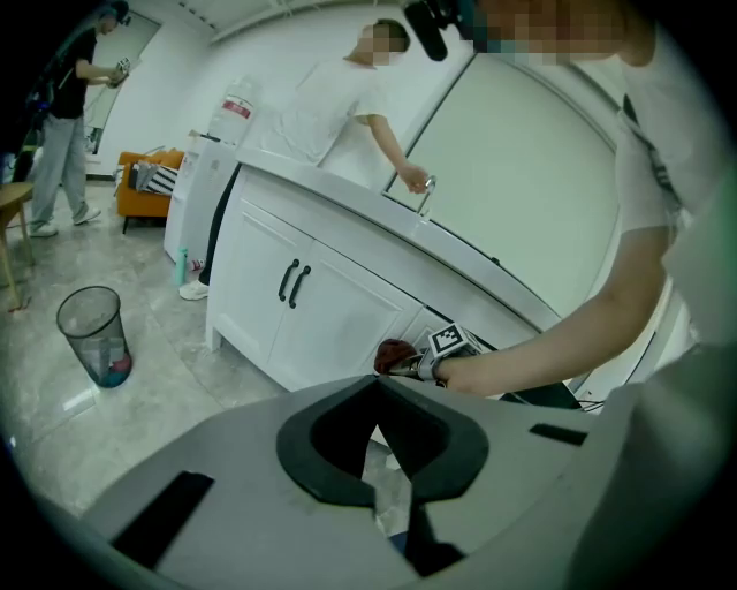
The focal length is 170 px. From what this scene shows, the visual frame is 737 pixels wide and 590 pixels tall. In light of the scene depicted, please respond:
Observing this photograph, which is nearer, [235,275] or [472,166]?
[235,275]

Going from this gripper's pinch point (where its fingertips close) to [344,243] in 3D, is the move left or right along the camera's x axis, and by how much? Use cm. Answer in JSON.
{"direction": "left", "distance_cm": 6.4}

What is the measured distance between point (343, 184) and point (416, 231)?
0.167 meters

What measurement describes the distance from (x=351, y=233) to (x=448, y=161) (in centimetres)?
88.5

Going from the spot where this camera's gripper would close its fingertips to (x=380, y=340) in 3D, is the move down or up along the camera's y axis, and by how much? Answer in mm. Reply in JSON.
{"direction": "down", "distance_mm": 57}

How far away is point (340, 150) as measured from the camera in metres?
0.732

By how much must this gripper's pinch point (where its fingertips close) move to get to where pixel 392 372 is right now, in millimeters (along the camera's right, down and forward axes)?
(40, 125, 262)

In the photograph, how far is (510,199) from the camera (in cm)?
75.2

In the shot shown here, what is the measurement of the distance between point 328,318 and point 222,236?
444mm

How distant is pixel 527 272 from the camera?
80.7cm

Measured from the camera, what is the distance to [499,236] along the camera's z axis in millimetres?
812

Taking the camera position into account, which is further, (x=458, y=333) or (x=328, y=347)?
(x=328, y=347)

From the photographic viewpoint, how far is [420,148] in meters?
0.807

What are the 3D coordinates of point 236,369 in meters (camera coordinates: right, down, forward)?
(-0.553, 0.312, 0.582)

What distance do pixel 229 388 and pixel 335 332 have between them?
53.3 centimetres

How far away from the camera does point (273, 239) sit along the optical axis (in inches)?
15.91

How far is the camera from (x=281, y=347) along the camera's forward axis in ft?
1.570

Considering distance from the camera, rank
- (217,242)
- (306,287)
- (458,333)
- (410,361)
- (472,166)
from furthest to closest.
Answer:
1. (472,166)
2. (217,242)
3. (306,287)
4. (410,361)
5. (458,333)

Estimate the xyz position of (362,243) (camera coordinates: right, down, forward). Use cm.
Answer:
(-1.8, -10.6, 36.0)

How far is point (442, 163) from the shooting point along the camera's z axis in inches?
31.46

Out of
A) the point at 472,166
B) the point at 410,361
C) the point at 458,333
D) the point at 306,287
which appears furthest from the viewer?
the point at 472,166

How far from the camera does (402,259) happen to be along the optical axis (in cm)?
35.1

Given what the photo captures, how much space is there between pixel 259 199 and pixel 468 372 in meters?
0.606

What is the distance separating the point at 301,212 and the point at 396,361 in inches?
16.02

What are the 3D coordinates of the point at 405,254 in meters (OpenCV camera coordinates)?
(0.071, -0.081, 0.346)

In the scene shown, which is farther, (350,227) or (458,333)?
(350,227)

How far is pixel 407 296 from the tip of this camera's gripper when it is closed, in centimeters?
27.1
